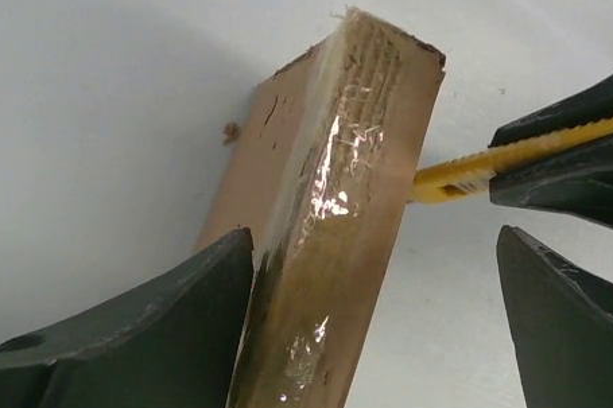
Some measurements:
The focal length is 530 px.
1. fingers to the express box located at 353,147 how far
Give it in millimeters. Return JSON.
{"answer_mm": 23}
